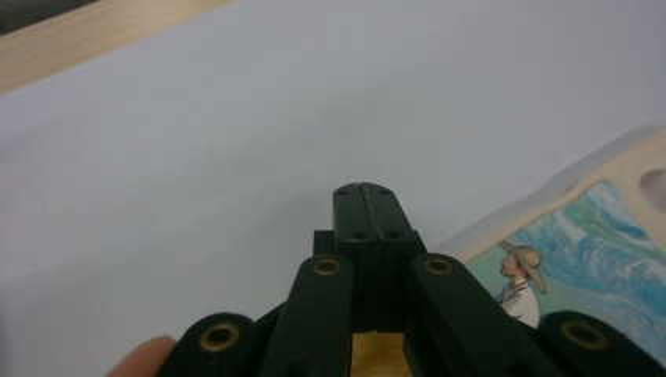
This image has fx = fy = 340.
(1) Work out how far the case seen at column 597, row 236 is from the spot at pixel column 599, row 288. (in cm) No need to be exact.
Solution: 2
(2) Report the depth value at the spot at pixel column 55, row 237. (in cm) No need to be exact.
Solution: 14
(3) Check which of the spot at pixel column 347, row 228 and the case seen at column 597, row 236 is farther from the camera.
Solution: case seen at column 597, row 236
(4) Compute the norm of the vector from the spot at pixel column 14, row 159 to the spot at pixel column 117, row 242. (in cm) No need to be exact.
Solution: 8
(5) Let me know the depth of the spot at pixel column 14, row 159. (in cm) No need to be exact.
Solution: 16
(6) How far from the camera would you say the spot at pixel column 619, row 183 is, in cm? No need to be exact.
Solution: 13
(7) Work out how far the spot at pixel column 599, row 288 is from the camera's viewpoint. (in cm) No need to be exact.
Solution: 10
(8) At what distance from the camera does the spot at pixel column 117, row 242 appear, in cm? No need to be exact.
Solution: 13
